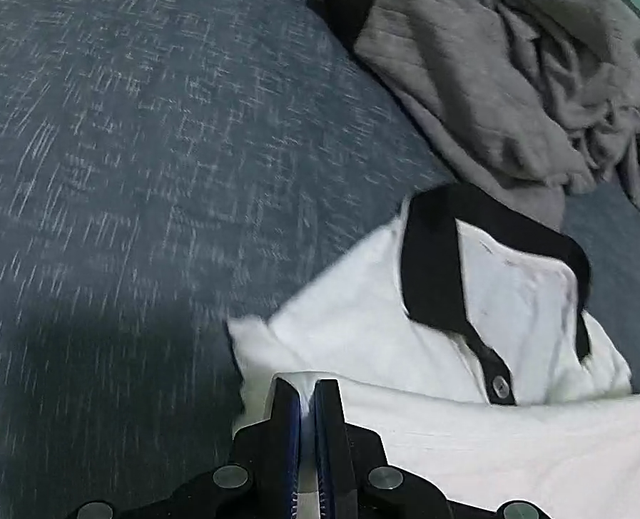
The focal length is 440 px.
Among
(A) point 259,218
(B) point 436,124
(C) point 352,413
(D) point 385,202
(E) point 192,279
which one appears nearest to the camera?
(C) point 352,413

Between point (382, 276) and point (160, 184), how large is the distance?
0.415ft

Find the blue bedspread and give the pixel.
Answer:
(18, 108)

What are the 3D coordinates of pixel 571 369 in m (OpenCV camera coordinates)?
(0.217, 0.093, 0.324)

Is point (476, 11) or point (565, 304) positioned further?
point (565, 304)

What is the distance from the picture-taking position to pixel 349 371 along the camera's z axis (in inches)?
8.07

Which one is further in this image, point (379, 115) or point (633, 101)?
point (633, 101)

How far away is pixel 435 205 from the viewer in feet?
0.88

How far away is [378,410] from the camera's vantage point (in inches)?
6.13

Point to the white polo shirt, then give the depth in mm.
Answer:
(517, 450), 194 mm

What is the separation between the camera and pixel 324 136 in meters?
0.26

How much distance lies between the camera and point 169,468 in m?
0.15

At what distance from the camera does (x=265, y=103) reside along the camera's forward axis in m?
0.24

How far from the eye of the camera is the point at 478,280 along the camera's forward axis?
0.956 feet

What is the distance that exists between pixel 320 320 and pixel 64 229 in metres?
0.12

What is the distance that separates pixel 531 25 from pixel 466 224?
0.20 metres

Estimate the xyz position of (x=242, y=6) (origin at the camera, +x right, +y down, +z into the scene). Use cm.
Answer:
(-5.2, -17.6, 26.5)

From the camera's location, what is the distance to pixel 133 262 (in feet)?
0.57

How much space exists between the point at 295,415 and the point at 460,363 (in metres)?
0.17
